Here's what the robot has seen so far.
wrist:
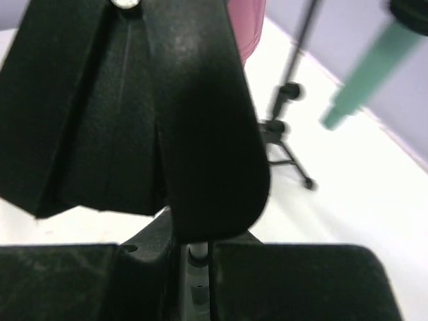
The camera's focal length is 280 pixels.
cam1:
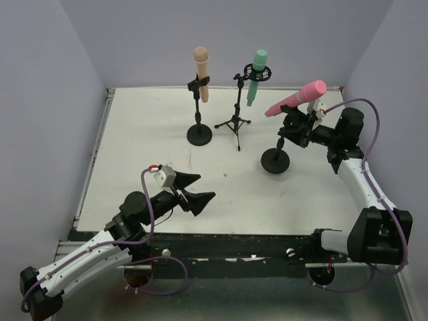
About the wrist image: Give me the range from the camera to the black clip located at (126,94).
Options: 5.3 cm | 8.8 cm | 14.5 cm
5.3 cm
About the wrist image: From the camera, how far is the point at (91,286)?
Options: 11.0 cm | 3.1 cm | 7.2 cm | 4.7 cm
3.1 cm
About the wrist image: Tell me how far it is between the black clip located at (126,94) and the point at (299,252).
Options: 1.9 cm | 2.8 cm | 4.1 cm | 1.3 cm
4.1 cm
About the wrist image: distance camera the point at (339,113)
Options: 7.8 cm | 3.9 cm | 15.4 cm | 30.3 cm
30.3 cm
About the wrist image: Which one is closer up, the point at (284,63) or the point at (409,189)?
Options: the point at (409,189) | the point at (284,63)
the point at (409,189)
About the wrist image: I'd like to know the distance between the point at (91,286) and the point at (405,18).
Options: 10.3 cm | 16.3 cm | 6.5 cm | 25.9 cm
25.9 cm
